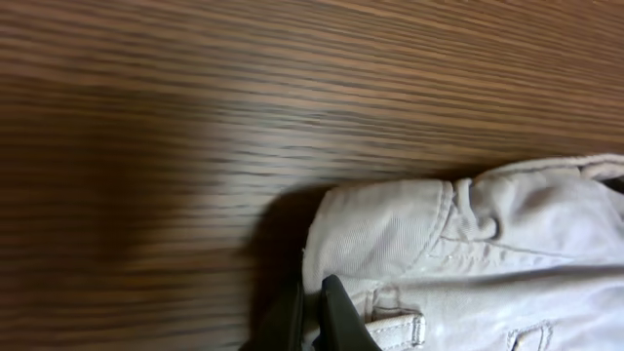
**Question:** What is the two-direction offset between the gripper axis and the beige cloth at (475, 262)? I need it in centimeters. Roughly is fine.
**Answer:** right 8 / down 3

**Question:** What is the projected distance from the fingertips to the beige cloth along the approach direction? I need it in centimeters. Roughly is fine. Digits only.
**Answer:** 4

